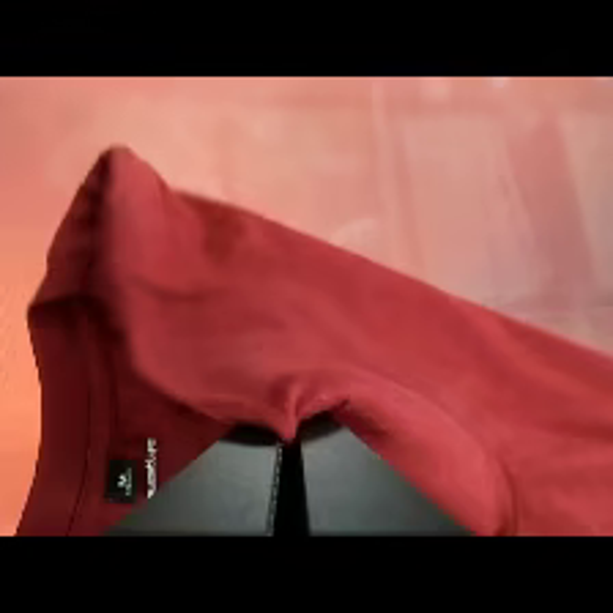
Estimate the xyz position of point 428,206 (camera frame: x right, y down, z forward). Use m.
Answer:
(0.079, -0.061, 0.362)

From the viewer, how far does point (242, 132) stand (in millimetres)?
341

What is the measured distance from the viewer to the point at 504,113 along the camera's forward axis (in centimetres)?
39.1

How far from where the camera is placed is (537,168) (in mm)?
387

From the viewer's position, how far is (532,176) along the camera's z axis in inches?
15.17

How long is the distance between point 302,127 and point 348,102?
34mm

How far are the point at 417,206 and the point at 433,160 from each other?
0.105 ft

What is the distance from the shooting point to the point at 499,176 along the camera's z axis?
1.245 feet

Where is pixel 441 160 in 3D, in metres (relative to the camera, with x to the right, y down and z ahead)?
(0.089, -0.089, 0.372)

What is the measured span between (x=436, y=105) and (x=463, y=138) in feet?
0.081

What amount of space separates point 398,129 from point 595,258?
0.138 m

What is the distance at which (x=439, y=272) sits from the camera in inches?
13.93

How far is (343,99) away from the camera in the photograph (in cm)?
36.5

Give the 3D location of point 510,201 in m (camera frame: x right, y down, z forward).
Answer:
(0.129, -0.067, 0.377)

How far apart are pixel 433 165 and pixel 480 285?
0.073 metres

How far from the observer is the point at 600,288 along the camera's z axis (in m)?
0.378

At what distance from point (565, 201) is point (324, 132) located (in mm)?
151

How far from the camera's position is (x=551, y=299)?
0.369 meters
